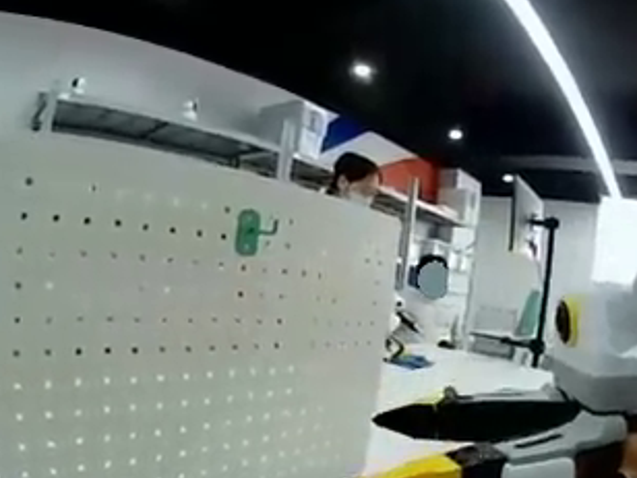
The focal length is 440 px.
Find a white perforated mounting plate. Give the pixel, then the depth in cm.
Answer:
(36, 352), 27.4 cm

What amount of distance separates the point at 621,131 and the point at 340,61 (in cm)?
286.2

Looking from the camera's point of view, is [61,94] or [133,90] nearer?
[61,94]

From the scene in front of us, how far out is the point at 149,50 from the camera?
2786 mm

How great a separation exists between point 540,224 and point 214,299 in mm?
2095

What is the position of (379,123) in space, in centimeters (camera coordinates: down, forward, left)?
(-123.9, 449.5, -63.8)

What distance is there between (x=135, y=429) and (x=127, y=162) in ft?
0.75

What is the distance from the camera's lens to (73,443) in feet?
0.95

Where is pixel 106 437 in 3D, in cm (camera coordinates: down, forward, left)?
(16.0, 31.0, 18.1)

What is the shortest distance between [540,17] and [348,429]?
243.8 centimetres

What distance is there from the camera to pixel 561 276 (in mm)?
5075

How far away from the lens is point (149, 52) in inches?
109.61

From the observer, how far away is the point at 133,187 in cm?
33.4

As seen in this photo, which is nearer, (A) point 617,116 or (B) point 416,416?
(B) point 416,416

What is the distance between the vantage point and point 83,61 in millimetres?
2439

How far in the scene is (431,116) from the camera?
445.3 cm

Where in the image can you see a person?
(350, 176)

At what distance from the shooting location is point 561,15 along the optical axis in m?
2.36

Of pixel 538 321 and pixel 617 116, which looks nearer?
pixel 538 321
